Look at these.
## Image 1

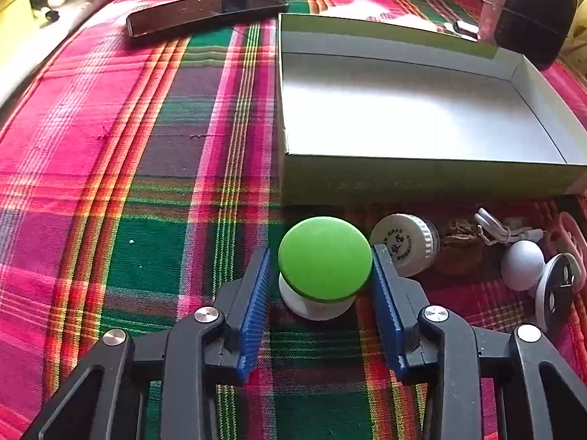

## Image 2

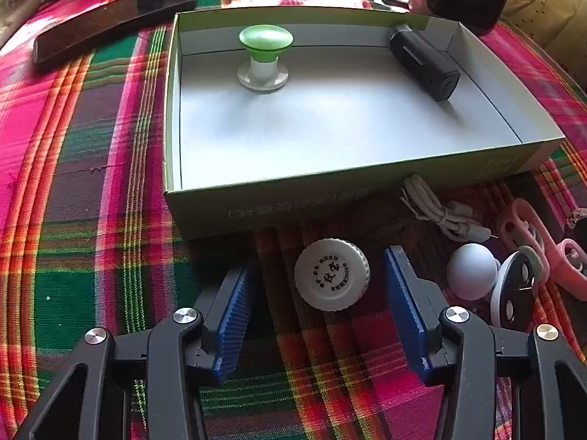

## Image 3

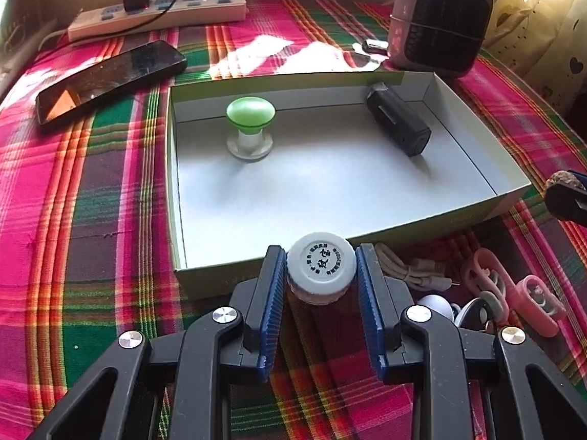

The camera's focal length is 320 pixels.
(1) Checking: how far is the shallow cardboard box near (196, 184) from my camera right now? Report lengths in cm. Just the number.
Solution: 19.2
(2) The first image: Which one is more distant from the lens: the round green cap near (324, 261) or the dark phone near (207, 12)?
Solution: dark phone
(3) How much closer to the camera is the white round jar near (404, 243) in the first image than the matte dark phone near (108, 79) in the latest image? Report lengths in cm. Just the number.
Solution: 12.0
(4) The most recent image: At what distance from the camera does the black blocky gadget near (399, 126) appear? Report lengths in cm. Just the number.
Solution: 23.9
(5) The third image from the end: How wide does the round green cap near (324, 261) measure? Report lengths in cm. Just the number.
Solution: 3.2
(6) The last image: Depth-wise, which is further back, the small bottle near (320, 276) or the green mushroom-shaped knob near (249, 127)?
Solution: green mushroom-shaped knob
